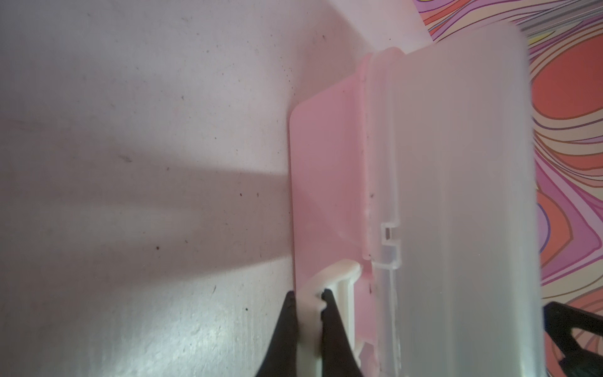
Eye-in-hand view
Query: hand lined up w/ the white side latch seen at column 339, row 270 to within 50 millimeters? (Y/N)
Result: Y
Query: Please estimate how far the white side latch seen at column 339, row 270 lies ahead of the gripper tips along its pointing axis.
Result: about 1.5 centimeters
